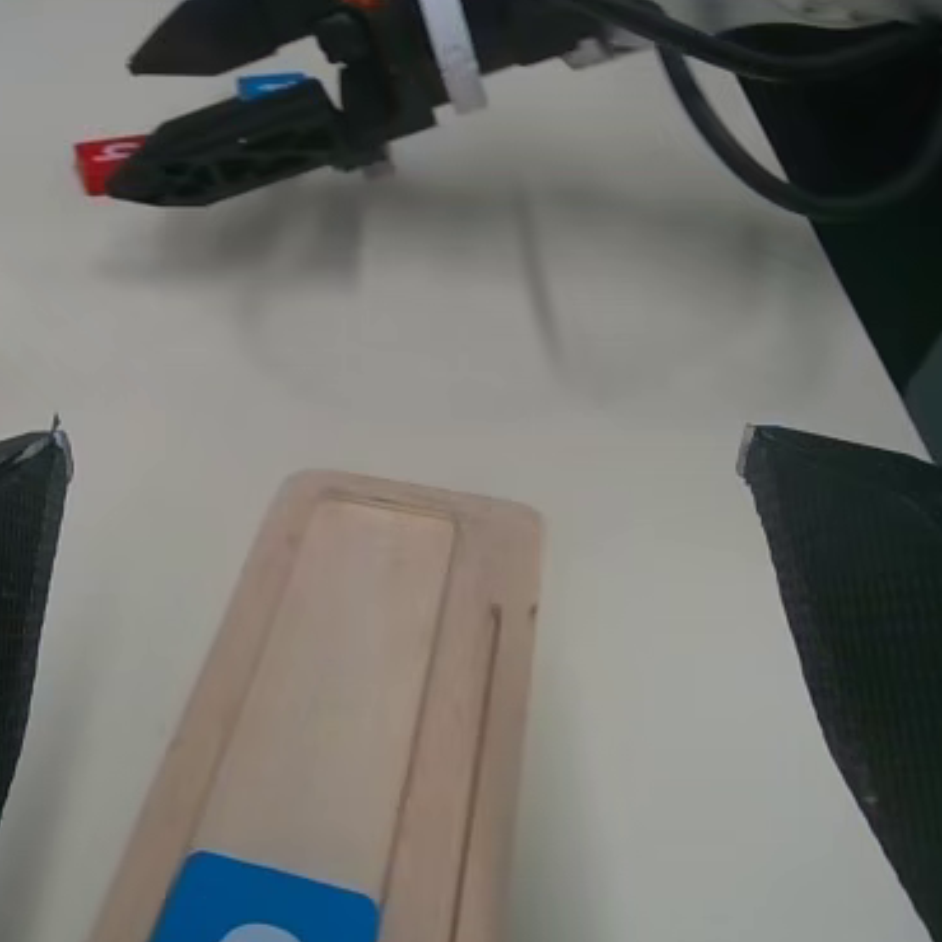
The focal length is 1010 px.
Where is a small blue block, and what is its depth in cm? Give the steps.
Location: (240, 917)
Edge pixels: (161, 916), (378, 916)
Apparent size = 378 - 161 = 217 px
Physical size ≈ 3.1 cm
Depth = focal length × physical size / apparent size = 1010 × 3.1 / 217 = 14.4 cm
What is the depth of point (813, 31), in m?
0.281
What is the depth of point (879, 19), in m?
0.268
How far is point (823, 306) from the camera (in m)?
0.307
